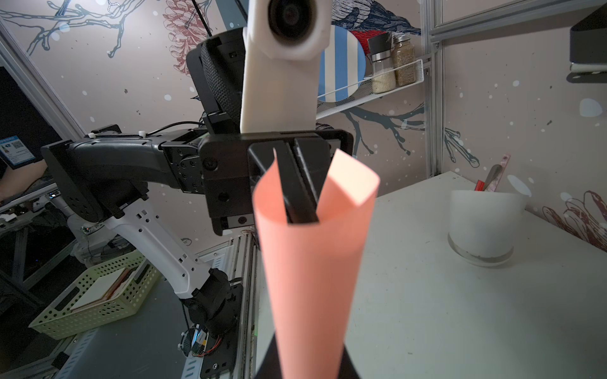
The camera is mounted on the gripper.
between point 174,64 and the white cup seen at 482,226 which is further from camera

It's point 174,64.

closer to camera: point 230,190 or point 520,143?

Point 230,190 is nearer the lens.

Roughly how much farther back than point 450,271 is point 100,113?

My estimate is 114 mm.

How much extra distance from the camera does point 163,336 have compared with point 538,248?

Estimated 90 mm.

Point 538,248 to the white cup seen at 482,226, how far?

It comes to 165 mm.

